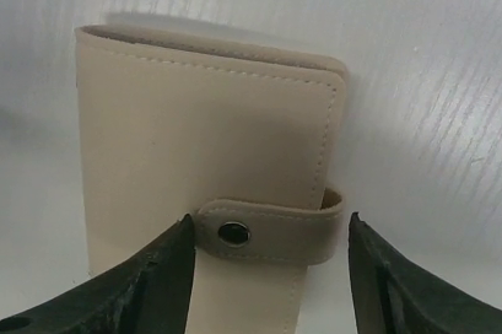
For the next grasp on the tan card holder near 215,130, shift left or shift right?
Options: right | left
left
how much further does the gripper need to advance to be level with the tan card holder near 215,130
1.6 cm
